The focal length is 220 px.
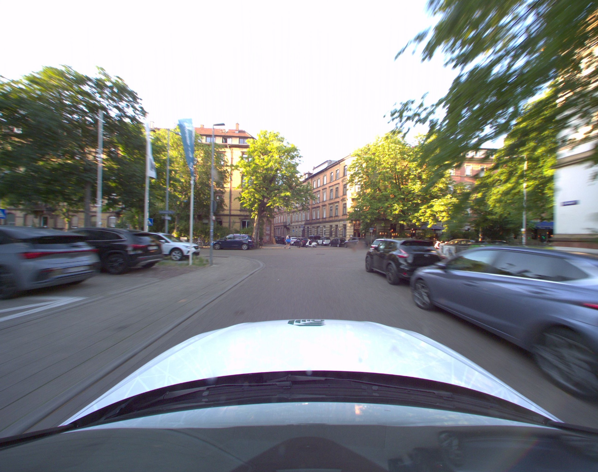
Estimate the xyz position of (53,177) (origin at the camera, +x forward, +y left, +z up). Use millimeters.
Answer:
(10663, 11884, 2681)

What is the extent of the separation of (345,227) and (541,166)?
3521cm

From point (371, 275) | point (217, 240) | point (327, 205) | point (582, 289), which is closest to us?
point (582, 289)

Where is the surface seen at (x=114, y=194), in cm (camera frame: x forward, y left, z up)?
(1277, 1080, 227)

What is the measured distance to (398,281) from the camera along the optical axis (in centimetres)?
716

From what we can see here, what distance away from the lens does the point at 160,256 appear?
8.98 metres

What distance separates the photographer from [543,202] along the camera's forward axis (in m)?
5.22

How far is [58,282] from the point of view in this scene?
5206 mm

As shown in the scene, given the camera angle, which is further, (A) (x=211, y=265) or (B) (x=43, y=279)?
(A) (x=211, y=265)

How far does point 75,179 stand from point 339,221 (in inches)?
1351

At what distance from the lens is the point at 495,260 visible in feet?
10.8

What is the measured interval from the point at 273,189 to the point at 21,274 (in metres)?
21.0

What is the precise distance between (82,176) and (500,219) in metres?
38.8

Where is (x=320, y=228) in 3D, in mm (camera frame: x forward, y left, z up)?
(47844, -3765, 1408)

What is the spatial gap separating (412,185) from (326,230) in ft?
70.9

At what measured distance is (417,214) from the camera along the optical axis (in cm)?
2552

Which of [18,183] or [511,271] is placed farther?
[18,183]

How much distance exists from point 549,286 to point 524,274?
41 cm

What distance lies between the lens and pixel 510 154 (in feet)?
13.8

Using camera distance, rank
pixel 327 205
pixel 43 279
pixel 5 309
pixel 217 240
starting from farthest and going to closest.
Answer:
pixel 327 205 → pixel 217 240 → pixel 43 279 → pixel 5 309

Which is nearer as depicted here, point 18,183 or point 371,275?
point 371,275

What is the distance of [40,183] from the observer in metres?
10.4

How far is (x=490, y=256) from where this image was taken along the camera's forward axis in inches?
131
